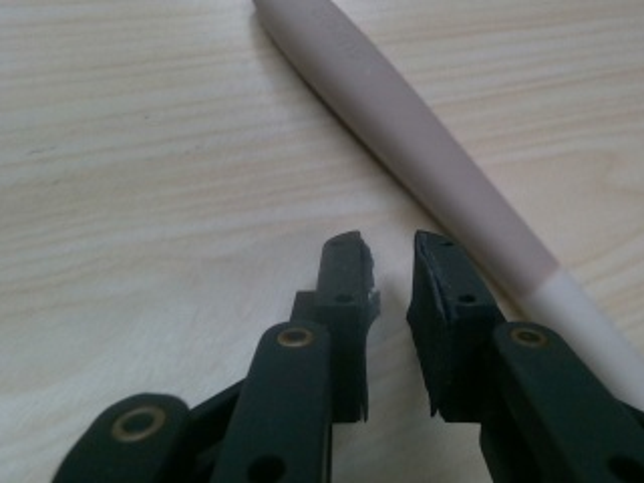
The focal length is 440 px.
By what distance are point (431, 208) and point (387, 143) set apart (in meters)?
0.022

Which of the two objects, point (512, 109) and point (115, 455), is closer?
point (115, 455)

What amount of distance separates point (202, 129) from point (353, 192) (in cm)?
4.8

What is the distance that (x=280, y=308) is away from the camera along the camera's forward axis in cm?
11.1

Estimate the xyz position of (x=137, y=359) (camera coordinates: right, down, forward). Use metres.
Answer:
(-0.042, 0.027, 0.103)

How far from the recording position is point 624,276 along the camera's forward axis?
0.405 ft

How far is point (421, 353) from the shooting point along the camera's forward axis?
98 millimetres

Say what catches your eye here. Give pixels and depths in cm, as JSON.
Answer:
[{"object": "ladle handle", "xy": [443, 170], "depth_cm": 11.3}]

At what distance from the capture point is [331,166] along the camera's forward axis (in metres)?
0.129

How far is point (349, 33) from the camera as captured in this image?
12.9 centimetres

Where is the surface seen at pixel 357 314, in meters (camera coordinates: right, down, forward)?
(0.006, 0.012, 0.072)

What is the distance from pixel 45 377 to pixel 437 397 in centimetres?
8.6

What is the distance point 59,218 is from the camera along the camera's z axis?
115 mm

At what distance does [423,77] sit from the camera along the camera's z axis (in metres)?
0.146

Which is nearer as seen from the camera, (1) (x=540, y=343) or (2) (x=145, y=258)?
(1) (x=540, y=343)

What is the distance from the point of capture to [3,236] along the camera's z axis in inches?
4.41

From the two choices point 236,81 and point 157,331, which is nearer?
point 157,331
